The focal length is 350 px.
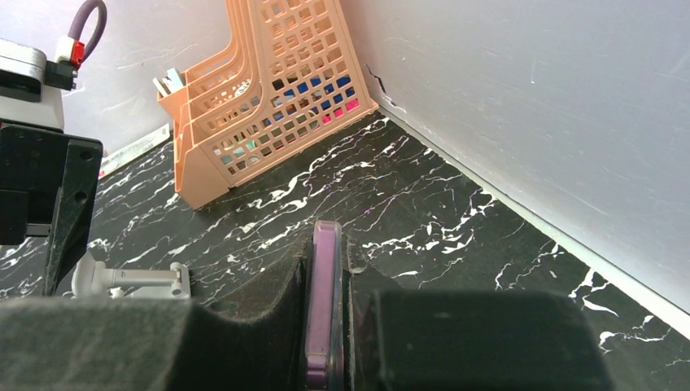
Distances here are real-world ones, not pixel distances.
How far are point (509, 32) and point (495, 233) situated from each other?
18.0 centimetres

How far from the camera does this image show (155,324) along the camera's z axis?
0.032 metres

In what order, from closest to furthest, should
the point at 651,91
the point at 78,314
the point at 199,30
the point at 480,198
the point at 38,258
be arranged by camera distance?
the point at 78,314, the point at 651,91, the point at 480,198, the point at 38,258, the point at 199,30

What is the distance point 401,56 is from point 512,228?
249 mm

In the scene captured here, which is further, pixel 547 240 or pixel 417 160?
pixel 417 160

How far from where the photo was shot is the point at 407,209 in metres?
0.402

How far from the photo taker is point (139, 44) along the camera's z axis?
2.267 feet

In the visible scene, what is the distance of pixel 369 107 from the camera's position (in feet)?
1.804

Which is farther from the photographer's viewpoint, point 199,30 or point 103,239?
point 199,30

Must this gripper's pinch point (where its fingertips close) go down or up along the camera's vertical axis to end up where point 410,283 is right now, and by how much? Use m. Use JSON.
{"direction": "down", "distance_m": 0.064}

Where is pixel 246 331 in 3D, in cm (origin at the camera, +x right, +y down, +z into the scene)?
(-1.3, 1.7, 4.5)

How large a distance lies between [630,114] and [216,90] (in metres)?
0.566

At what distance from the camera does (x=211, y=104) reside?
61.1 centimetres

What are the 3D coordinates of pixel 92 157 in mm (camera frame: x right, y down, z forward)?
(-201, -33, 277)

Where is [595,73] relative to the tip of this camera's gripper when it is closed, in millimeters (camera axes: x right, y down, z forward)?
(174, -101, 83)

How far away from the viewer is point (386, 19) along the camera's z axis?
0.429 m

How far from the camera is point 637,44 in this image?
0.663 ft

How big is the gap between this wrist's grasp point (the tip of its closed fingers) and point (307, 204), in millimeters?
317

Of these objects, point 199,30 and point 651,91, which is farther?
point 199,30

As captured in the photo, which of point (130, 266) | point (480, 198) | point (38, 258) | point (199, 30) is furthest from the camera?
point (199, 30)

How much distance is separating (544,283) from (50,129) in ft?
1.380

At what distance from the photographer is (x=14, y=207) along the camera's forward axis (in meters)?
0.266

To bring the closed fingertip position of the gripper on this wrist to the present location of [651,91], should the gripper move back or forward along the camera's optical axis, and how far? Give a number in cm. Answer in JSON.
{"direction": "forward", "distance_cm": 5.9}

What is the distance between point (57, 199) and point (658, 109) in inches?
16.56

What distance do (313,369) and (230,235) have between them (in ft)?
1.355

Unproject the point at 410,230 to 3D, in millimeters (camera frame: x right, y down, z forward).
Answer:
(70, 34, 381)

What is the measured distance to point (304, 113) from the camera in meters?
0.514
